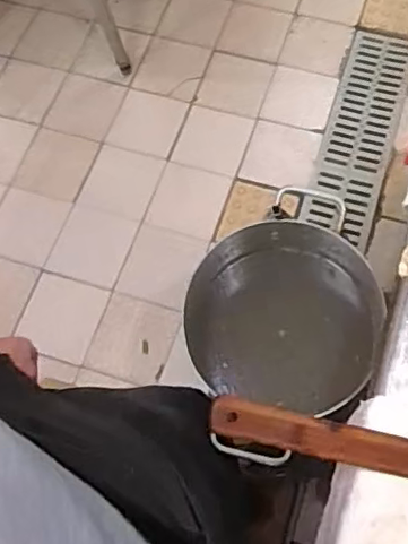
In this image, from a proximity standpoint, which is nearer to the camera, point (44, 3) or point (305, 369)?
point (305, 369)

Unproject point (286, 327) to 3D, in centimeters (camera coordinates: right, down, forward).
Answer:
(13.9, 9.0, 110.2)

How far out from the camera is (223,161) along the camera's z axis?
1788mm

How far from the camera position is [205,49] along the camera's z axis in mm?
1923

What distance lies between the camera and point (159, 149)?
1.837 metres

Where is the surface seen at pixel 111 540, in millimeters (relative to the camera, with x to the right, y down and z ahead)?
(-52, 153, 406)

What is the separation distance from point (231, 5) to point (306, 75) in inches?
13.19

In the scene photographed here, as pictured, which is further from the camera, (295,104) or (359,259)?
(295,104)

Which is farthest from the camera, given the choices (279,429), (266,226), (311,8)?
(311,8)

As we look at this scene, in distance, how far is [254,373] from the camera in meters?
1.092

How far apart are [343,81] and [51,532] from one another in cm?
171.0

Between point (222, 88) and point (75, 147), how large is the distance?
1.494 ft

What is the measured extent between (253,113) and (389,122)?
1.279 feet

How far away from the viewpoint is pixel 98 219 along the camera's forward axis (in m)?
1.788

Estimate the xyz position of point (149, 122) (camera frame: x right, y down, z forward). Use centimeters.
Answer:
(-15.7, -43.5, 187.2)

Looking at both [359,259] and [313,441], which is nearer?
[313,441]

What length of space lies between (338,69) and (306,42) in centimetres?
13.3

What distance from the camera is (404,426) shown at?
774 millimetres

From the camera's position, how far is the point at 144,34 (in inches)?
76.96

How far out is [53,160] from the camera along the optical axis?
1.867m

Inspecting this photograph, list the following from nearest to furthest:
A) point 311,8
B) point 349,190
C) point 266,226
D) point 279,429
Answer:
point 279,429, point 266,226, point 349,190, point 311,8

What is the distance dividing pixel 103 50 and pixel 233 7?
420mm

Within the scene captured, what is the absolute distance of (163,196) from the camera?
1.791m
